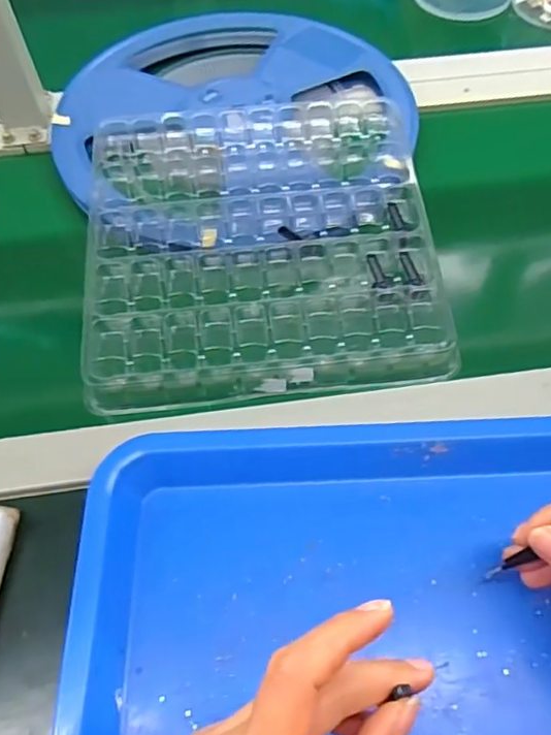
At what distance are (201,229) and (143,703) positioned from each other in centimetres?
32.0

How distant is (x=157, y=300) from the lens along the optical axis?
44.8 cm

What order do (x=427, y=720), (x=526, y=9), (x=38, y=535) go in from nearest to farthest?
(x=427, y=720), (x=38, y=535), (x=526, y=9)

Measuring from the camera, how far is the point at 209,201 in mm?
486

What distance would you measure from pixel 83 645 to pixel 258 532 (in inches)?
4.31

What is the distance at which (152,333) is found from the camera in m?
0.430

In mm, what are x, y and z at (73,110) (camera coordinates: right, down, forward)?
(-181, -231, 574)

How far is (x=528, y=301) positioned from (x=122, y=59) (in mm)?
711

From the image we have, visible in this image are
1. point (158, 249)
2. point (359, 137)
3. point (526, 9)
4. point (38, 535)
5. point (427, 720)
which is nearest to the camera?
point (427, 720)

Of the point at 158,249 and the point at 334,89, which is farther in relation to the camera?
the point at 334,89

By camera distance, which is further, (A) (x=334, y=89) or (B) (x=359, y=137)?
(A) (x=334, y=89)

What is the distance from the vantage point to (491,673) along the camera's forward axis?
0.314 m

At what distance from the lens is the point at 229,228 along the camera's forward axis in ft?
1.548

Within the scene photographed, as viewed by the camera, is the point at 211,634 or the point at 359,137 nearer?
the point at 211,634

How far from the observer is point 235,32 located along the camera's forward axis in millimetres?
633

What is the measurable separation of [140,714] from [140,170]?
1.278 ft

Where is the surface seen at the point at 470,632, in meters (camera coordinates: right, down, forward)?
(0.106, 0.145, 0.326)

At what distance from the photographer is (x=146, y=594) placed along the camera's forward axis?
0.347 m

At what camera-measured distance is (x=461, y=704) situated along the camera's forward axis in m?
0.306

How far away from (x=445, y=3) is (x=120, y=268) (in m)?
0.530

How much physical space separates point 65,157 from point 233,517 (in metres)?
0.356

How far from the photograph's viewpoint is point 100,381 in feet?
1.372

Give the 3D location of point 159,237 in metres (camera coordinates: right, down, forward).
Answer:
(-0.087, -0.097, 0.472)
